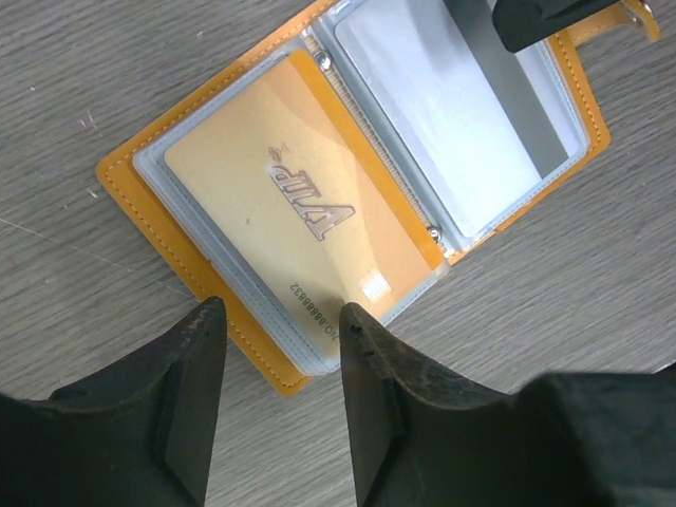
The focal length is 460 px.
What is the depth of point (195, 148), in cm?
13.2
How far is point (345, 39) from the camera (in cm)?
14.1
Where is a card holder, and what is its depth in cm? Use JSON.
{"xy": [364, 148], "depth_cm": 14.5}
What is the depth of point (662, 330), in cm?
20.0
